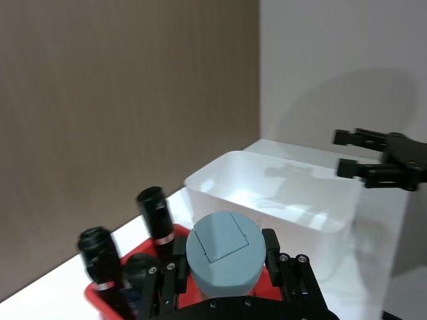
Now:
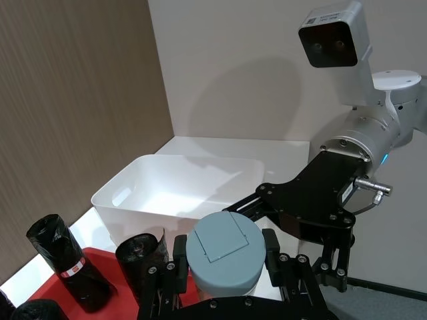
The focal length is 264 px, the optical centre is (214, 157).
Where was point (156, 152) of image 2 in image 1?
[243, 149]
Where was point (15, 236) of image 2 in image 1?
[118, 200]
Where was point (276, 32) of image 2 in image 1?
[396, 40]
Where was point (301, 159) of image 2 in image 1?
hidden
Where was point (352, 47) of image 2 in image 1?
out of view
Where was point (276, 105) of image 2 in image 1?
[380, 120]
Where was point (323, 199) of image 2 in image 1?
out of view
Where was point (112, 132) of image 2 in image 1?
[206, 124]
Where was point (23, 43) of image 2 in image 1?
[152, 37]
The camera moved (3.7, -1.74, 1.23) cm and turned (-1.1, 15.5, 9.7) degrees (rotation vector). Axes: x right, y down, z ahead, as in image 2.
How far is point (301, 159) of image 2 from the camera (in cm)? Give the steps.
Match in image 1: hidden, so can't triangulate
Estimated depth ≈ 75.5 cm
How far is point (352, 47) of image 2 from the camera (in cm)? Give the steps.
Match in image 1: out of view, so can't triangulate
Estimated depth ≈ 19.5 cm
